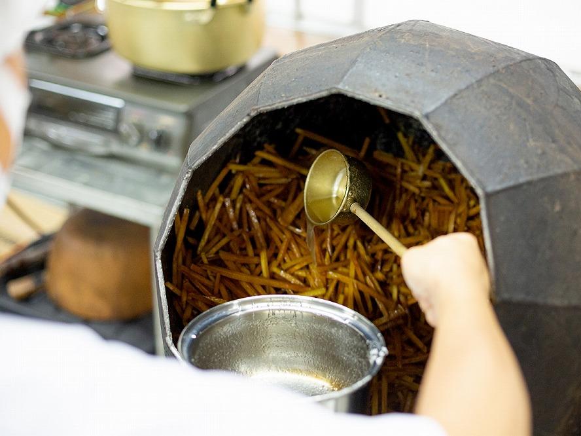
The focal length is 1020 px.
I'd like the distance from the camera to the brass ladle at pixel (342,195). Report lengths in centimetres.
118.4 cm
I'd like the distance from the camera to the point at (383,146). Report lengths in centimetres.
129.4 cm
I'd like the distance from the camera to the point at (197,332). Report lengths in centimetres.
109.3 cm
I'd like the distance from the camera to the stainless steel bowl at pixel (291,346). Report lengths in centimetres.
114.6 cm
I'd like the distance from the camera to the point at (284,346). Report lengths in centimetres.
114.6 cm
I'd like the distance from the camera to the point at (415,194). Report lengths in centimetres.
124.9 cm
